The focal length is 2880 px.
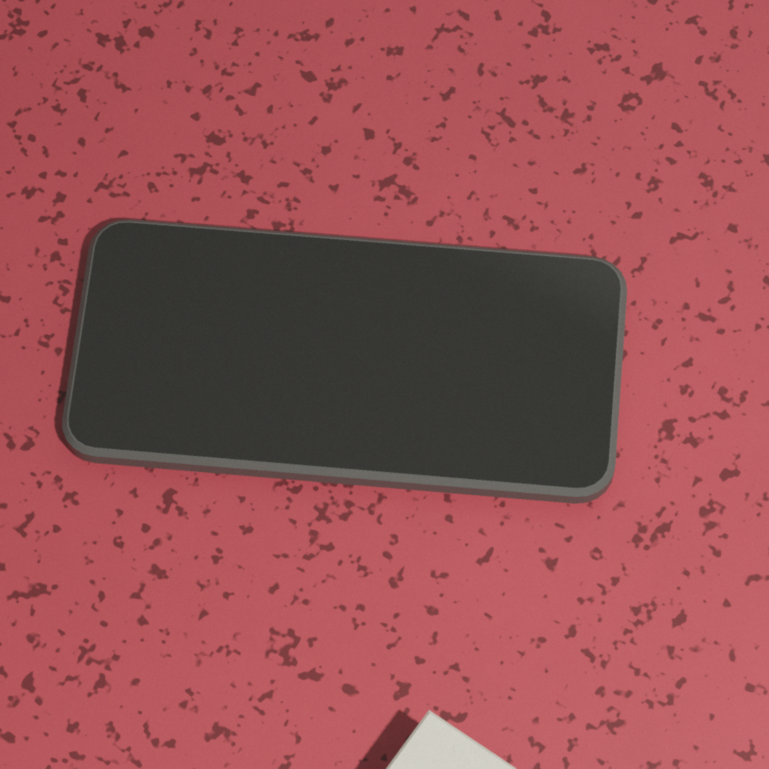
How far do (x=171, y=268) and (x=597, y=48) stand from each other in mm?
146

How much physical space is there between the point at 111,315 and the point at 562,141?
14.3 cm

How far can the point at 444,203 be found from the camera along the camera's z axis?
83.7cm

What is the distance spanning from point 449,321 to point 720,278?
0.08 m

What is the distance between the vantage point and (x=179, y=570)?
790 mm

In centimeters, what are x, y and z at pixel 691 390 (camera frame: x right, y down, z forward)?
(8.6, 0.2, 81.1)

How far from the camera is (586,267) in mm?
818

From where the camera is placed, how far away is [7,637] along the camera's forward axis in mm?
783

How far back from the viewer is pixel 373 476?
79.3cm

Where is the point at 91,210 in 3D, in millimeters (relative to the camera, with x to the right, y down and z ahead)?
(-85, -51, 837)

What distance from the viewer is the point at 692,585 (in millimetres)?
787

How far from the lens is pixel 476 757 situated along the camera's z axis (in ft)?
2.42

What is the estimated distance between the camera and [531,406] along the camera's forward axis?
801mm

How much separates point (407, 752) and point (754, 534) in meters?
0.12

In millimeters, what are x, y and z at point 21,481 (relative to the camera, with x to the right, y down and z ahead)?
(-101, 27, 802)

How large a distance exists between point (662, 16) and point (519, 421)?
0.471ft

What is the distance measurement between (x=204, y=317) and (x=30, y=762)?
5.32 inches

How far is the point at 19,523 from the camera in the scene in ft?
2.61
